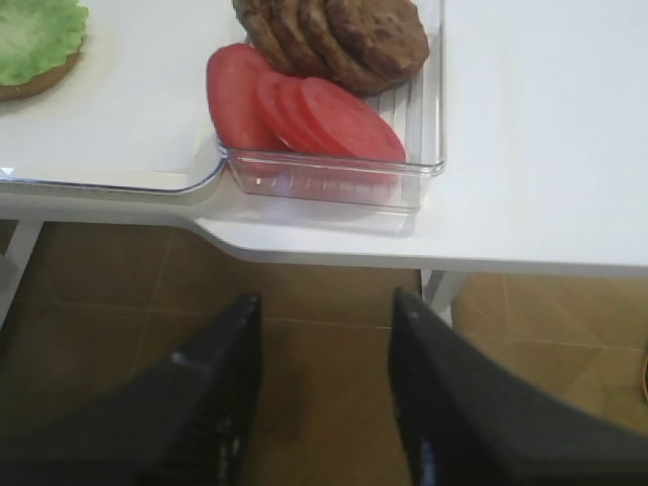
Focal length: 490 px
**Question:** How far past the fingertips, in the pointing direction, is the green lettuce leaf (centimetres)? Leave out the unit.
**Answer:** 30.9

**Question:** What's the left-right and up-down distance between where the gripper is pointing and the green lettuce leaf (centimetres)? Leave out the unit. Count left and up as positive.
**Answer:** [+21.4, +7.4]

